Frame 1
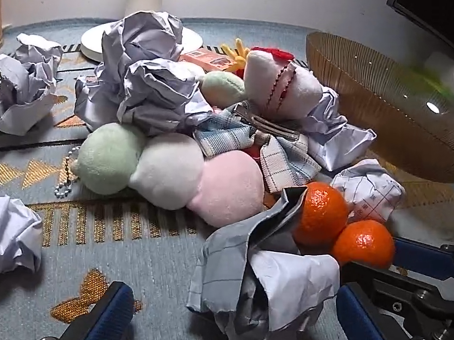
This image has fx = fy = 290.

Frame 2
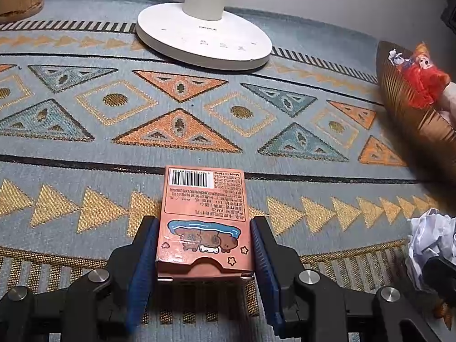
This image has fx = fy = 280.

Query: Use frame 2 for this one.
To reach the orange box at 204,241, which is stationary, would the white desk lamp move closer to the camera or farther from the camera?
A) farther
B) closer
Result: B)
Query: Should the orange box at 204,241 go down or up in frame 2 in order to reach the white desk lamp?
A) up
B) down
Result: A)
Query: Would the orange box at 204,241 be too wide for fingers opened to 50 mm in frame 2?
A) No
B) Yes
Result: A)
